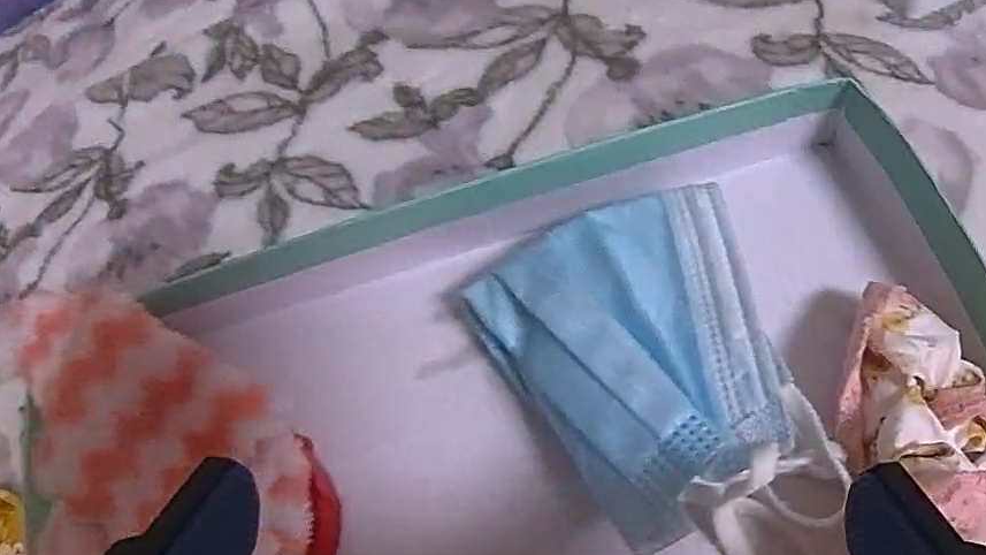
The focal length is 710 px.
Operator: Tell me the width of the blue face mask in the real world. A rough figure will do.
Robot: ~60 mm
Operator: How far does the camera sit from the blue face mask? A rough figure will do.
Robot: ~179 mm
